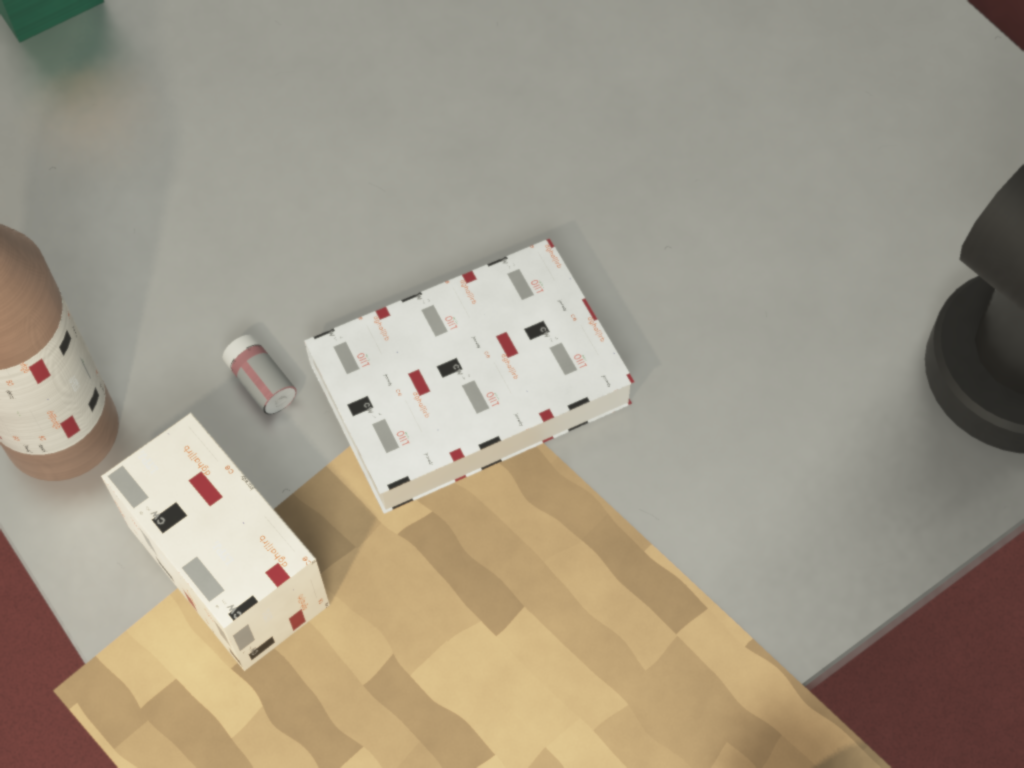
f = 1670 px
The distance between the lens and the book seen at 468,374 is 1082mm.
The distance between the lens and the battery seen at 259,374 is 1091mm.
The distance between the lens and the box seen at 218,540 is 978mm.
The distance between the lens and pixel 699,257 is 1160mm.
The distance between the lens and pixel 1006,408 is 1063mm.
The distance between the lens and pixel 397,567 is 1053mm.
